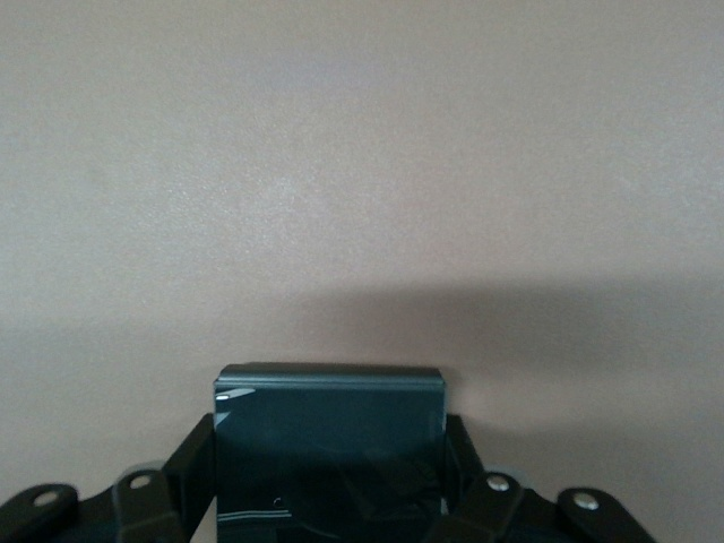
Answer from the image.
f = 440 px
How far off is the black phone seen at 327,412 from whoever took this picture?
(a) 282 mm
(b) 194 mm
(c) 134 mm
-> c
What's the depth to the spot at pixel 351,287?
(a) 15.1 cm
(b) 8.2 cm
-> a
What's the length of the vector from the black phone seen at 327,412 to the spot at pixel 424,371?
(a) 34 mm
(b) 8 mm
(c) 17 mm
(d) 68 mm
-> a
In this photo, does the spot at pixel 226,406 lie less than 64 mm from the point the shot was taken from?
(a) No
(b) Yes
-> a
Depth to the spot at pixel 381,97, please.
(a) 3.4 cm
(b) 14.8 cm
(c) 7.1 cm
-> b
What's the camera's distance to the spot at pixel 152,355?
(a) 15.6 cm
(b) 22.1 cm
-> a
